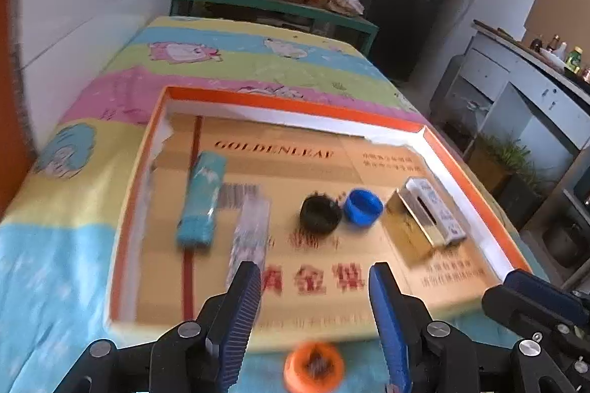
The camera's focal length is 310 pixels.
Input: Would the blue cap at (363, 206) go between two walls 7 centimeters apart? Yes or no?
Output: yes
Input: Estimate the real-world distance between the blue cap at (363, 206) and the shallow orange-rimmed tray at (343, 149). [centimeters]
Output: about 9 centimeters
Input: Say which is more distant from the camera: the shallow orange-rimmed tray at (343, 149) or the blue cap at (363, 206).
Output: the shallow orange-rimmed tray
